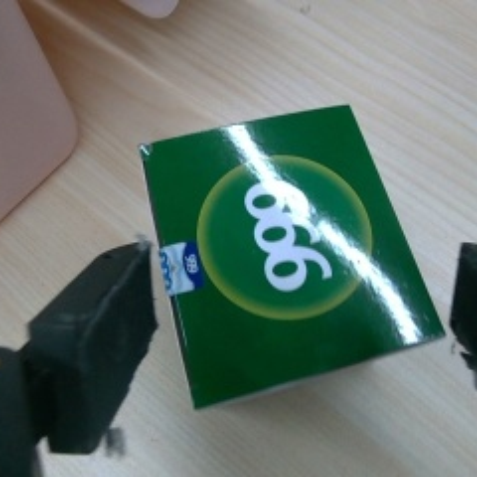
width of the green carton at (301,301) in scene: 2.9in
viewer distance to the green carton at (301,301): 5.0in
